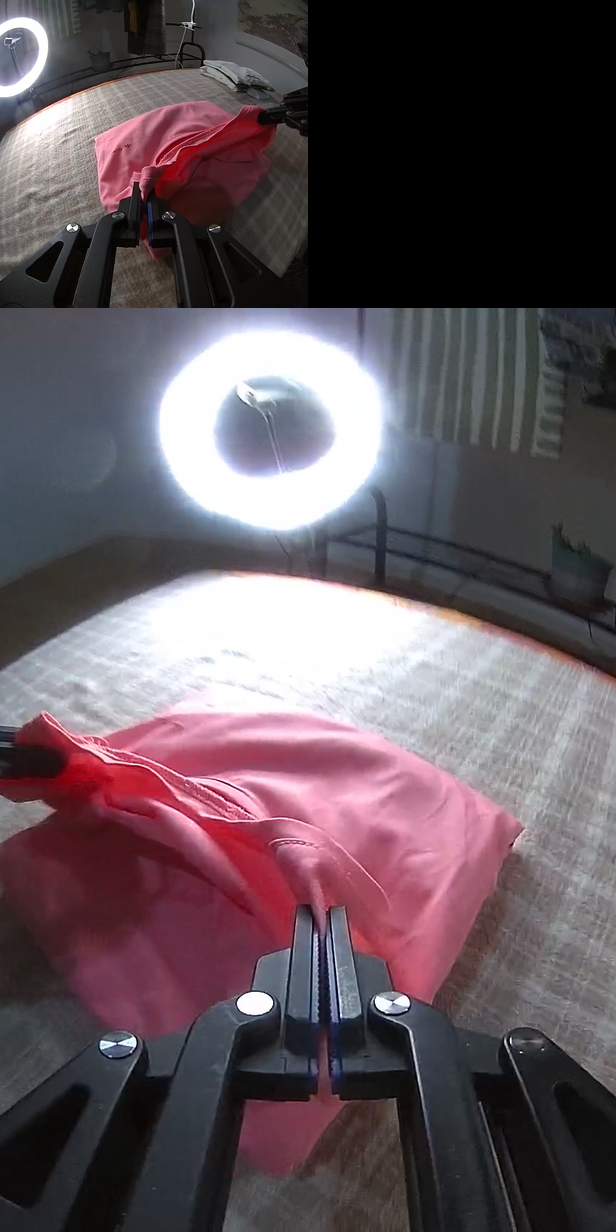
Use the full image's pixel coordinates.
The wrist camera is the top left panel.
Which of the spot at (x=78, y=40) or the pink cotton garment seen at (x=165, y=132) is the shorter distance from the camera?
the pink cotton garment seen at (x=165, y=132)
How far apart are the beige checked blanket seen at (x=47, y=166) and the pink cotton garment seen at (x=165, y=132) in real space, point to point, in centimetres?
21.3 centimetres
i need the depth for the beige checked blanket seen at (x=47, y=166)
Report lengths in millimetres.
210 millimetres
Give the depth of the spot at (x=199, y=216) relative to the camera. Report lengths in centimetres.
15.0 centimetres
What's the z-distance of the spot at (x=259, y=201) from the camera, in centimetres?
16.0 centimetres
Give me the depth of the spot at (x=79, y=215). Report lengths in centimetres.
16.0 centimetres
